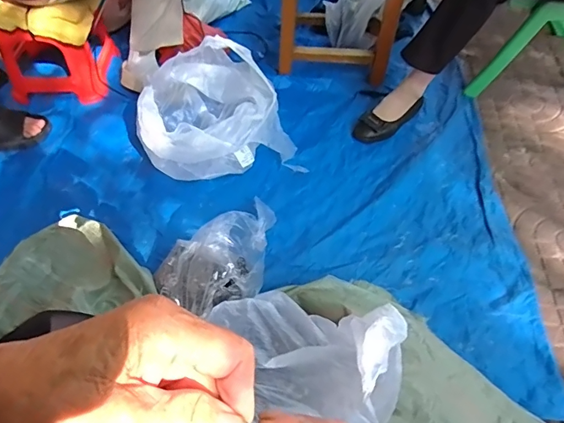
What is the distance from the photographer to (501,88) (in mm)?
1344

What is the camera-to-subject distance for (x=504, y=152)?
3.860ft

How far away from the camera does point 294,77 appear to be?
131.9cm

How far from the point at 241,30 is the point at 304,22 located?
210 millimetres

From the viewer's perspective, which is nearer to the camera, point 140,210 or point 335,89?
point 140,210

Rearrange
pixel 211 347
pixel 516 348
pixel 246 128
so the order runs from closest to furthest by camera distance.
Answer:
pixel 211 347 → pixel 516 348 → pixel 246 128

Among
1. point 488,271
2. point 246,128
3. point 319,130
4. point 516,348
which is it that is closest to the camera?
point 516,348

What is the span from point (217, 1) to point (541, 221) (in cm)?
113.1

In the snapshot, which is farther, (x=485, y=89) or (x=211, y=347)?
(x=485, y=89)

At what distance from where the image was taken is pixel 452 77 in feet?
4.44

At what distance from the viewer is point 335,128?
1207 millimetres

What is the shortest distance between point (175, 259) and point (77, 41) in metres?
0.69

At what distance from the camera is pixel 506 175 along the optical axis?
1.13 meters

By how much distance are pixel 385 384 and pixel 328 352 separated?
0.08 meters

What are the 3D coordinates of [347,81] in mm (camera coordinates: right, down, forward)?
(186, -385, 1321)

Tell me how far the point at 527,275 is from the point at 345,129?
0.55 m

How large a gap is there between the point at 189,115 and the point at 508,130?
0.86 metres

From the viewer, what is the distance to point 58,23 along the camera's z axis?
3.415 ft

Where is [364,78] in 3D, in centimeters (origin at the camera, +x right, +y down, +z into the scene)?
(23.7, -39.1, 132.4)

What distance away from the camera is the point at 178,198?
1042 millimetres

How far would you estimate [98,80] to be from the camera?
4.040 ft

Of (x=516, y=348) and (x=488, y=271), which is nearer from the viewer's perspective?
(x=516, y=348)

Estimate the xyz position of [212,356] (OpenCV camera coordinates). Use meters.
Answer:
(-0.029, 0.060, 0.173)
